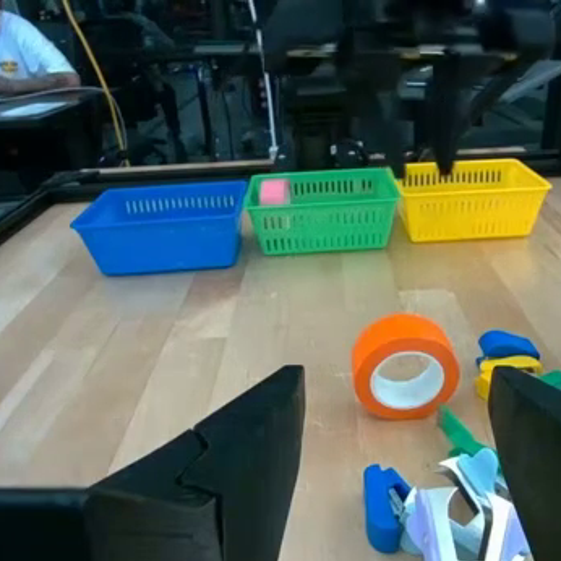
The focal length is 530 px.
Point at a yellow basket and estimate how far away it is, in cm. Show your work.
Location: (477, 203)
Opposite edges: (400, 203), (546, 195)
Size in the image = √((546 - 400)² + (203 - 195)²) = 146 px
True size ≈ 14.5 cm
Distance = focal length · true size / size in the image = 530 · 14.5 / 146 = 52.6 cm
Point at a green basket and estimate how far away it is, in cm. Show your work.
Location: (336, 218)
Opposite edges: (250, 215), (395, 207)
Size in the image = √((395 - 250)² + (215 - 207)²) = 145 px
True size ≈ 13.7 cm
Distance = focal length · true size / size in the image = 530 · 13.7 / 145 = 50.1 cm
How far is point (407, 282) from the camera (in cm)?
47.1
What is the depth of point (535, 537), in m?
0.085
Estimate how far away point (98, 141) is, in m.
2.210
